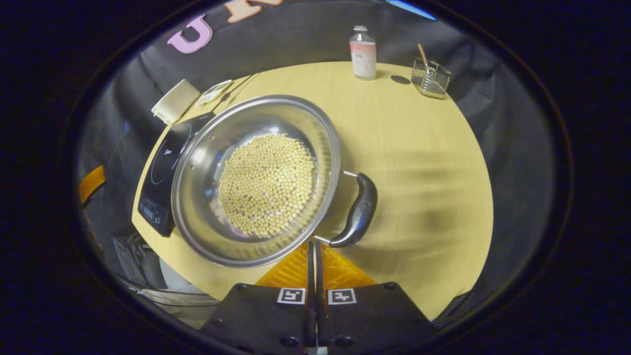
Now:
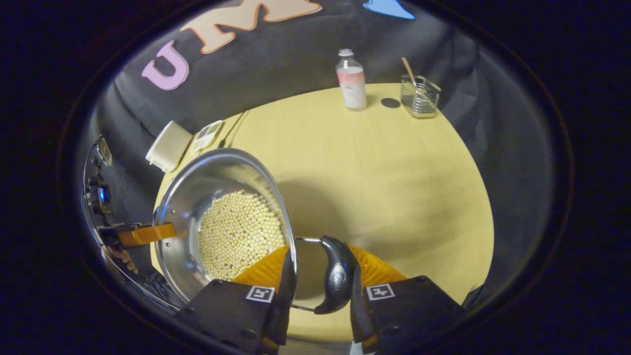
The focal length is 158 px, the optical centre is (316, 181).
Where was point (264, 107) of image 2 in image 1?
[275, 72]
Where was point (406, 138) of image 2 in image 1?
[410, 109]
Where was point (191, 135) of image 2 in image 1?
[199, 92]
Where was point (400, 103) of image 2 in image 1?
[410, 81]
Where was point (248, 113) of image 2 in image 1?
[258, 75]
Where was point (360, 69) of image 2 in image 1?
[372, 43]
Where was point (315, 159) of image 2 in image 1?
hidden
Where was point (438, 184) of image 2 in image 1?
[437, 156]
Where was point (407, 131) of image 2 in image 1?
[412, 105]
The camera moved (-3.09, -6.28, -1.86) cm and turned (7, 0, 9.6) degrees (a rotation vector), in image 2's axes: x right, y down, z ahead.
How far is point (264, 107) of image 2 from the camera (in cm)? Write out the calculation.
Match in image 1: (275, 72)
Lens distortion: too large to triangulate
Estimated depth ≈ 52.5 cm
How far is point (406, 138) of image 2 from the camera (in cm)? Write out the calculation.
Match in image 1: (410, 109)
Lens distortion: too large to triangulate
Estimated depth ≈ 30.6 cm
